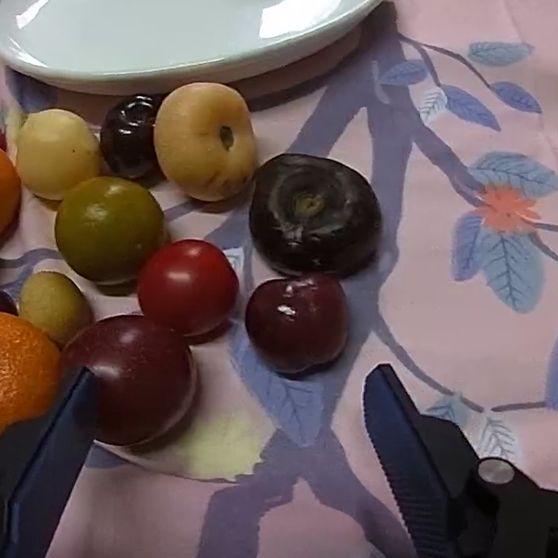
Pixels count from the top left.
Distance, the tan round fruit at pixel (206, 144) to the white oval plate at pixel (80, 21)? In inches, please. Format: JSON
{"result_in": 7.1}
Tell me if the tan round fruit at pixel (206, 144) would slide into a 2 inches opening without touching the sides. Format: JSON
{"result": true}
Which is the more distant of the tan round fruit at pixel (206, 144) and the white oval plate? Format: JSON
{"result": "white oval plate"}
